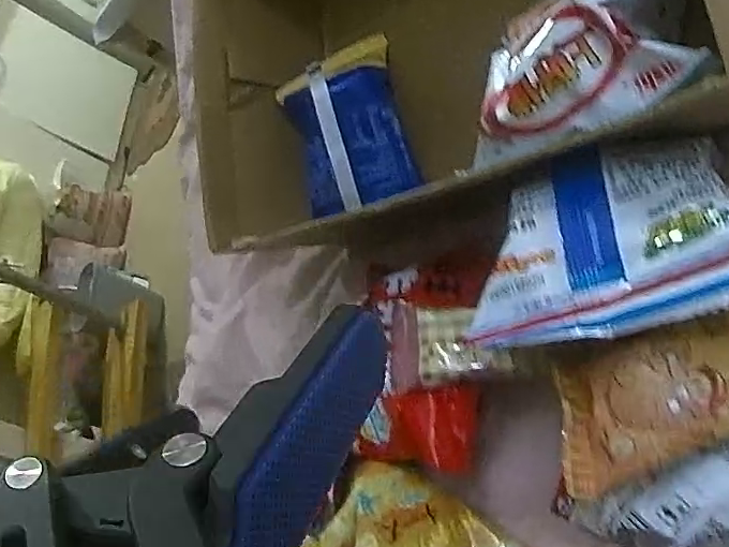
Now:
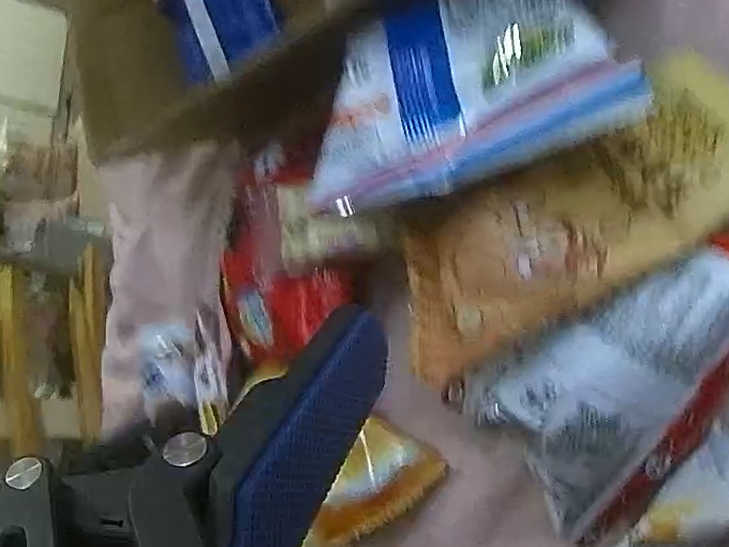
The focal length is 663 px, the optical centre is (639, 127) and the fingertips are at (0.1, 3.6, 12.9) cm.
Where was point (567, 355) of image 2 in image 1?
[700, 478]
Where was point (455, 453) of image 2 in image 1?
out of view
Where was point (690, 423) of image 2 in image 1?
out of view
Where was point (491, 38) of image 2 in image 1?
[653, 210]
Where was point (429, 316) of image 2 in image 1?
[579, 440]
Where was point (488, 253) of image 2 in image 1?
[640, 392]
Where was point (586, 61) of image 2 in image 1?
out of view
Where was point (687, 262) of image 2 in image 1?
out of view
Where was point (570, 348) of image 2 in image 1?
[703, 472]
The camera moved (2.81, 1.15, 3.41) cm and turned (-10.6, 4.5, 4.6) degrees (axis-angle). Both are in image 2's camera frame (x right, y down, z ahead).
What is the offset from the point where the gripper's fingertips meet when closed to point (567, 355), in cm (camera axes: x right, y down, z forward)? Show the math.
In image 1: (700, 478)
Lens distortion: too large to triangulate
Depth ~ 15.3 cm
Right of the camera ~ -1.7 cm
Down from the camera ~ 5.5 cm
Offset = (right, down, depth) - fingertips = (-1.7, 5.5, 15.3) - (0.1, 3.6, 12.9) = (-1.8, 1.9, 2.4) cm
If I closed now, would that point be between the fingertips? no
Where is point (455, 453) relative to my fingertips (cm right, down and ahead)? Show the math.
In image 1: out of view, so can't triangulate
Depth ~ 20.8 cm
Right of the camera ~ -6.5 cm
Down from the camera ~ 11.5 cm
Offset = (right, down, depth) - fingertips = (-6.5, 11.5, 20.8) - (0.1, 3.6, 12.9) = (-6.6, 7.9, 7.9) cm
If I closed now, would that point be between the fingertips? no
